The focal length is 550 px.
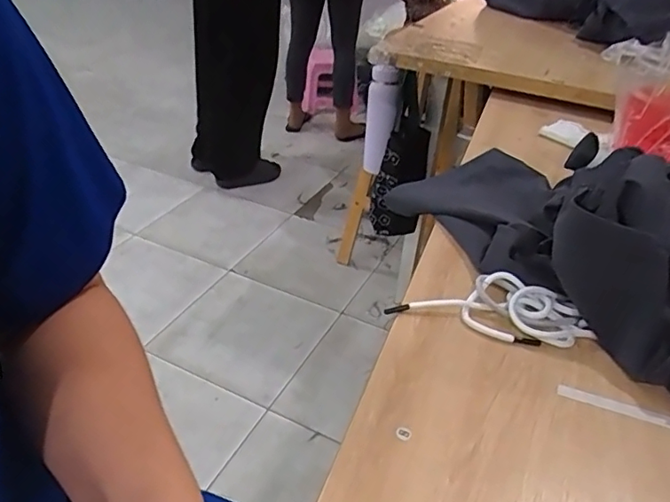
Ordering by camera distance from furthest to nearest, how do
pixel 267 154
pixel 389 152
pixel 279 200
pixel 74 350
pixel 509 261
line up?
pixel 267 154 → pixel 279 200 → pixel 389 152 → pixel 509 261 → pixel 74 350

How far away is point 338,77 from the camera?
106.83 inches

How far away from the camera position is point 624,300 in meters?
0.468

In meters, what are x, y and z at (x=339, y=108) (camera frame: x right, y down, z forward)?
(0.020, -0.682, 2.650)

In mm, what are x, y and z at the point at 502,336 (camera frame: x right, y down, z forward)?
(148, 76, 489)

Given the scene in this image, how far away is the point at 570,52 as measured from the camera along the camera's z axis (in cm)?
108.8

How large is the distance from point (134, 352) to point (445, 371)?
0.250m

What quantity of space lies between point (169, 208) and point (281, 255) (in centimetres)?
57.3

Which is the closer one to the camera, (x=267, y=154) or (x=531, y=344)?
(x=531, y=344)

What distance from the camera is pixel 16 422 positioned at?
318mm

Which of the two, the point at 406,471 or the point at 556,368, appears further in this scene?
the point at 556,368

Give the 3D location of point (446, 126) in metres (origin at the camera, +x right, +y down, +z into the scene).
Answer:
(0.270, -0.301, 1.344)

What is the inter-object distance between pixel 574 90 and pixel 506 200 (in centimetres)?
34.4

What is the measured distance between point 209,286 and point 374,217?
2.083 feet

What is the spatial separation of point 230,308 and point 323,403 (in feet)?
1.470

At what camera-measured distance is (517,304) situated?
0.515 metres

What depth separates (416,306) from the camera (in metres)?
0.510

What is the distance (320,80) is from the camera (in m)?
2.858

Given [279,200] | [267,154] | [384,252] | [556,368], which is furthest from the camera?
[267,154]

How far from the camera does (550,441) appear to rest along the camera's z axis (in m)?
0.407

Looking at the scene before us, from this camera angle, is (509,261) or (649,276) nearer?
(649,276)

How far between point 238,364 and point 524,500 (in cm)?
114.4

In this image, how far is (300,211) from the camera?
2.074 m
